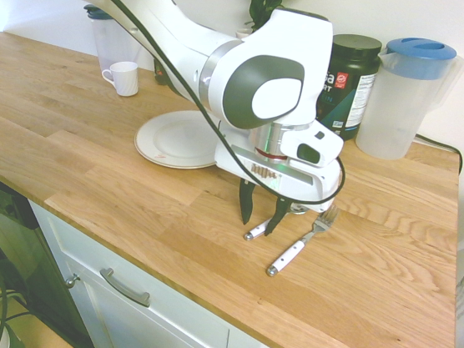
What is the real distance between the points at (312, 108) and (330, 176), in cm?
9.1
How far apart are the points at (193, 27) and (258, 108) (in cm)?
14.2
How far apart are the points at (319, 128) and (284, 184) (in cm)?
9.4
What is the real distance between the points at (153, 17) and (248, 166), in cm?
25.8
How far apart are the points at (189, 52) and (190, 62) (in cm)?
1.5
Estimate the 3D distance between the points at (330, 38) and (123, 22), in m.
0.23
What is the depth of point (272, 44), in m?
0.35
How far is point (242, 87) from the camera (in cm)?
33.5
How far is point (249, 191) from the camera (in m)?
0.54
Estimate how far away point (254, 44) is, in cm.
34.8
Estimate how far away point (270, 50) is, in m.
0.35
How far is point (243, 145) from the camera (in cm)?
50.6
